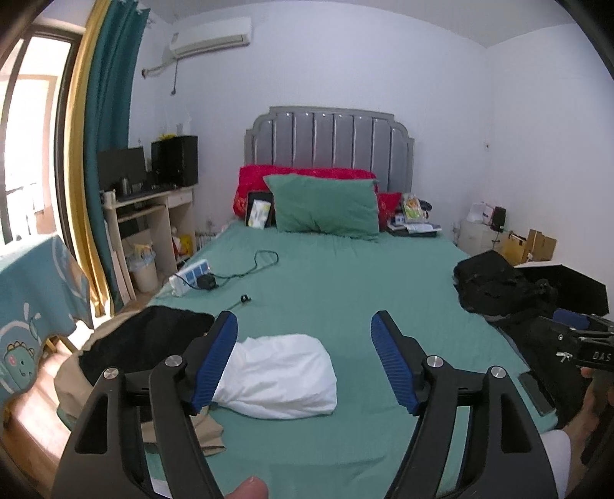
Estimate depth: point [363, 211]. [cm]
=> Somewhere near 132.9 centimetres.
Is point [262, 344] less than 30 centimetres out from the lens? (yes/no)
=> no
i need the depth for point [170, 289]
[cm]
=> Estimated at 75.7 centimetres.
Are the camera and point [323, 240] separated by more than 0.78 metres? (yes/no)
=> yes
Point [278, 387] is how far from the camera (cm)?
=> Depth: 38.6 centimetres.
